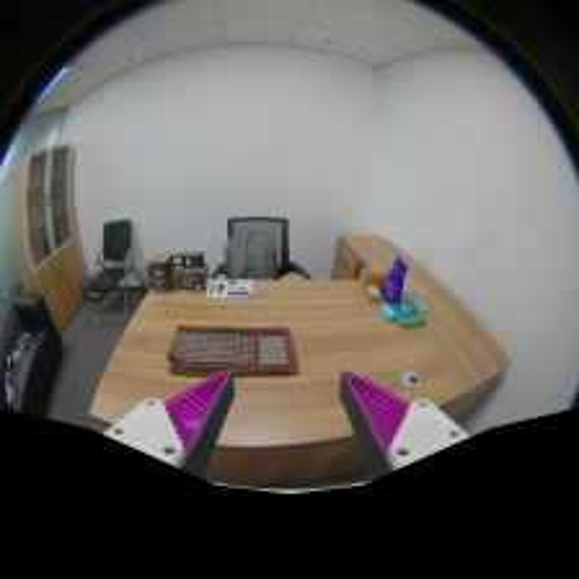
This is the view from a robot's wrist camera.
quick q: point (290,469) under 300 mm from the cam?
No
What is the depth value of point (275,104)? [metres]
Around 1.409 m.
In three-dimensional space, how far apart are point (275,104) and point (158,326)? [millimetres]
Just about 1849 mm.
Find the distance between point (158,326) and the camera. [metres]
The camera is 0.680 m from point (158,326).
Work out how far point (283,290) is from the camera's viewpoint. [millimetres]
Depth: 953 mm.
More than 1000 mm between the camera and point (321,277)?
Yes
